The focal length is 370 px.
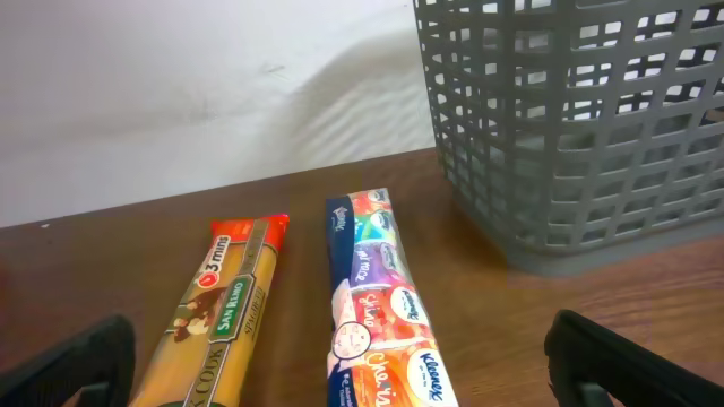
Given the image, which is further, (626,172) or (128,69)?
(128,69)

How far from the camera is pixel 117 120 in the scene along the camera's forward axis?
21.32 inches

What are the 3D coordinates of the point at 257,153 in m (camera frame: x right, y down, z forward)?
(-0.172, -0.084, 0.598)

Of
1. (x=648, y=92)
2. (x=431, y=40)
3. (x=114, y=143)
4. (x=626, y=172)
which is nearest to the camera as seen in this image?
(x=648, y=92)

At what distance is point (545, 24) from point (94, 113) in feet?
1.950

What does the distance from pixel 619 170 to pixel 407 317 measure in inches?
7.42

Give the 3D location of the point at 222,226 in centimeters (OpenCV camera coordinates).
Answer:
(-16.3, 2.5, 42.5)

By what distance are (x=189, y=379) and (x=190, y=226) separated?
29.9cm

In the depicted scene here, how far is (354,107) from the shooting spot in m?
0.588

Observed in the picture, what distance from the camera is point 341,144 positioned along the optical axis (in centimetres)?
61.2

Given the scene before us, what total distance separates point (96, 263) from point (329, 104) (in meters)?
0.389

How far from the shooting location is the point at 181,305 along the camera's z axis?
1.092ft

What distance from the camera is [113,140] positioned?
55.3 centimetres

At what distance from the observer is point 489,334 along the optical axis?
298 millimetres

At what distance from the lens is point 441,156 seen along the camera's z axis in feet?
1.475

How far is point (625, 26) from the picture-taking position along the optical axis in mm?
203

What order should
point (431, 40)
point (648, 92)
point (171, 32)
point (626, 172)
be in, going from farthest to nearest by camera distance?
point (171, 32) > point (431, 40) > point (626, 172) > point (648, 92)

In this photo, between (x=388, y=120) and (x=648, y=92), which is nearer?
(x=648, y=92)

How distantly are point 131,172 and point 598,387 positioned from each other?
2.160ft

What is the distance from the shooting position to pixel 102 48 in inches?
19.59

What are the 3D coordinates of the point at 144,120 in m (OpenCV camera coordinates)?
(-0.328, -0.127, 0.547)

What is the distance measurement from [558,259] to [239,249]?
310 mm
